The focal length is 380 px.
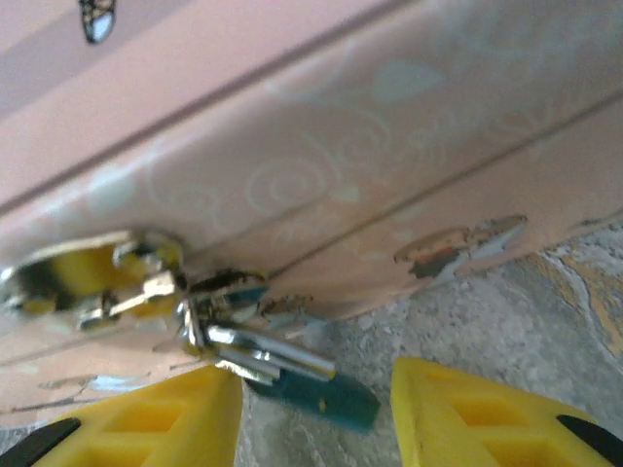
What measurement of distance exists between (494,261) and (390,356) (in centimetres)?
3.6

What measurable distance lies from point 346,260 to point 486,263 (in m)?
0.042

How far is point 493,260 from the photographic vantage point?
0.093m

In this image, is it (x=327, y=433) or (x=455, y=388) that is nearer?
(x=455, y=388)

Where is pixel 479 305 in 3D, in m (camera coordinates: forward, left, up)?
(0.096, -0.042, -0.018)

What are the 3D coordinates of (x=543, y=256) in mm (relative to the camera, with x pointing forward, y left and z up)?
(95, -58, -6)

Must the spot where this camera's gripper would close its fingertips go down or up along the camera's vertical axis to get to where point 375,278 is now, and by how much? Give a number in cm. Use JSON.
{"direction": "up", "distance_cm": 2.5}

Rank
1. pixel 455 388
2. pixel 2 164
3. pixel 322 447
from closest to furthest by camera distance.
pixel 2 164 < pixel 455 388 < pixel 322 447

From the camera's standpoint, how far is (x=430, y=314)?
100 millimetres

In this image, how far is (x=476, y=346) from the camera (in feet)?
0.306

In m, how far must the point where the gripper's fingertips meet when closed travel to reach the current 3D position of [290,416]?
0.019

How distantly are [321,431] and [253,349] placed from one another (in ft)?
0.157

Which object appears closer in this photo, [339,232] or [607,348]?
[339,232]

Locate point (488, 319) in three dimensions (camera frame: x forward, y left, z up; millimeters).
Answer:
(94, -44, -21)

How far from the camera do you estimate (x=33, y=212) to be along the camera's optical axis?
45 mm

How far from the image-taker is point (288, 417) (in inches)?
4.06

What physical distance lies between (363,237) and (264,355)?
27 millimetres

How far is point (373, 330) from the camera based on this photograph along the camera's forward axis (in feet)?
0.340

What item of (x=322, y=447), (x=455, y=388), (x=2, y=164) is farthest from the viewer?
(x=322, y=447)

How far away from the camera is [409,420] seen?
0.260 ft

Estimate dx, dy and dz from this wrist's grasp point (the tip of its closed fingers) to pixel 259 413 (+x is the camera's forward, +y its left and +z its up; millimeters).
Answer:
(13, 16, -15)

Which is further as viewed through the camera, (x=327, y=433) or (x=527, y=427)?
(x=327, y=433)

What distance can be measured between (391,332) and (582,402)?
44 millimetres

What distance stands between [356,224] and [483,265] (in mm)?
48

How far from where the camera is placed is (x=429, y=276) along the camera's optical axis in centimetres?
9.3

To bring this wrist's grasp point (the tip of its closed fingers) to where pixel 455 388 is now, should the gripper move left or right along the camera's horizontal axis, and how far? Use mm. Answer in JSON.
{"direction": "right", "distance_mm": 27}

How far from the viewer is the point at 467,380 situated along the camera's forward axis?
0.251 ft
